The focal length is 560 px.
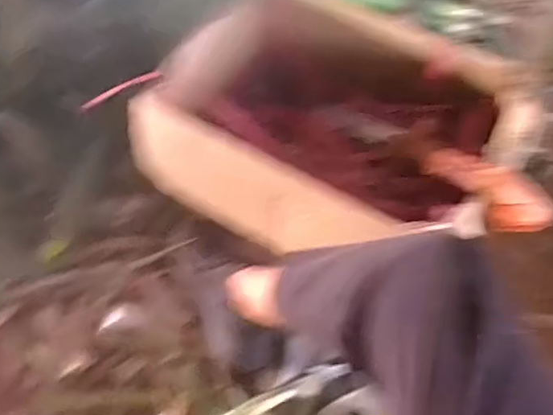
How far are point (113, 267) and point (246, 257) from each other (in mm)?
229

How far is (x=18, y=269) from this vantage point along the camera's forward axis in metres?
0.866

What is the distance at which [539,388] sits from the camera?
375mm

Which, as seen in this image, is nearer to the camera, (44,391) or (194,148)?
(194,148)

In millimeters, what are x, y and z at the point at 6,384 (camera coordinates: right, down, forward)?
(-376, 247, 780)

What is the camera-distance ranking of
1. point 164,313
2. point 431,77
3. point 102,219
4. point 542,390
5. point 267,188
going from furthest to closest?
point 102,219, point 164,313, point 431,77, point 267,188, point 542,390

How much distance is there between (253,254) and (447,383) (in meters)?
0.423

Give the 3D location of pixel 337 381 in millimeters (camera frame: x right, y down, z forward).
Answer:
(80, 226, 718)

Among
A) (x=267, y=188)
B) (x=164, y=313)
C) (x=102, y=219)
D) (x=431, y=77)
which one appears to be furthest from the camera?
(x=102, y=219)

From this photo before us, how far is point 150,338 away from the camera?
82.4 centimetres

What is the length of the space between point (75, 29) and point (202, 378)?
2.147 feet

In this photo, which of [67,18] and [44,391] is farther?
[67,18]

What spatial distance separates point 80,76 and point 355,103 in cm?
51.2

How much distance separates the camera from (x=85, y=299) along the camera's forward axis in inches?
33.34

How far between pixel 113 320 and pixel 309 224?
34.7cm

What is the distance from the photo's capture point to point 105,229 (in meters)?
0.940

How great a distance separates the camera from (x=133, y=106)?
28.80 inches

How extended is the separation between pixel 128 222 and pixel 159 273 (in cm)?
12.3

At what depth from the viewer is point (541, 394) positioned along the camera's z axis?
1.229ft

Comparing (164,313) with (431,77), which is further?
(164,313)

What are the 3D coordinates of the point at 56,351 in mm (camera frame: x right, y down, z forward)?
(-317, 208, 811)

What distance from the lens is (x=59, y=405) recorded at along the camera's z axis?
29.69 inches

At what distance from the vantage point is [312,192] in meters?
0.650
